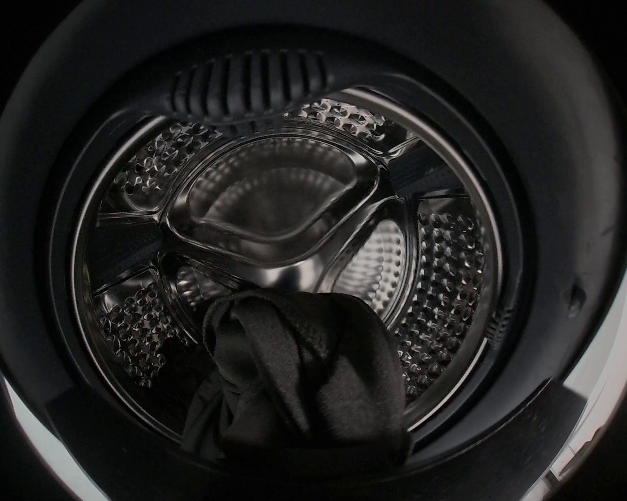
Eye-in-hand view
Measured from the camera, the steel drum at [274, 195] is twenty-seven centimetres away.
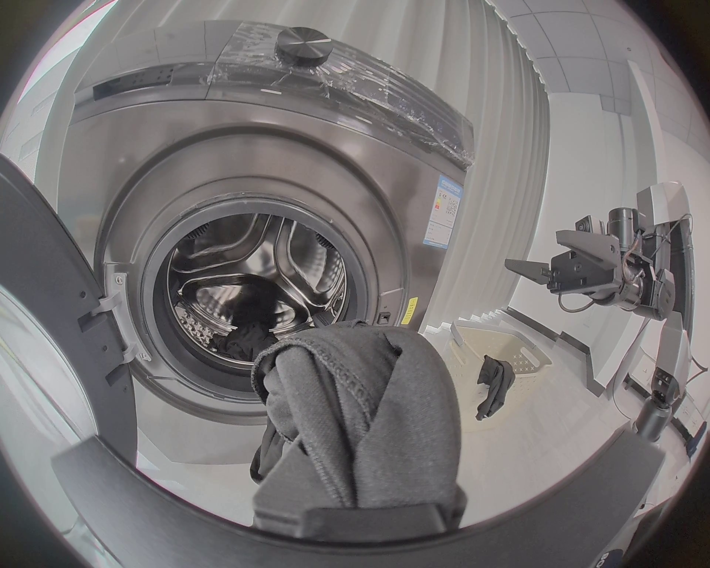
Measured from the camera, the surface at [418, 155] is twenty-two centimetres away.
